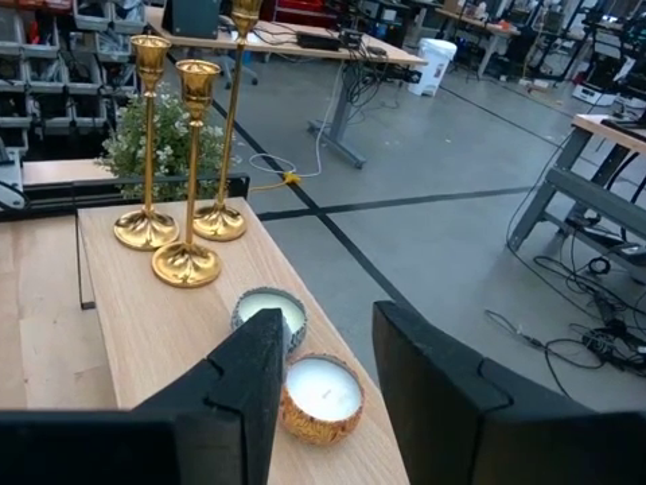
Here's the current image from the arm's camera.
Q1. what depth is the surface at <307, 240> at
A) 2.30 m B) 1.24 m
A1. A

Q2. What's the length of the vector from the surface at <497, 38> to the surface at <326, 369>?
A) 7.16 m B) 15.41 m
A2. A

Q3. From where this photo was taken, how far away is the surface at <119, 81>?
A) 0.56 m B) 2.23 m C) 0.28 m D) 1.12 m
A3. B

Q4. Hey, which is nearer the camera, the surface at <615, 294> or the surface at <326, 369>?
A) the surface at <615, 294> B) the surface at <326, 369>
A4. B

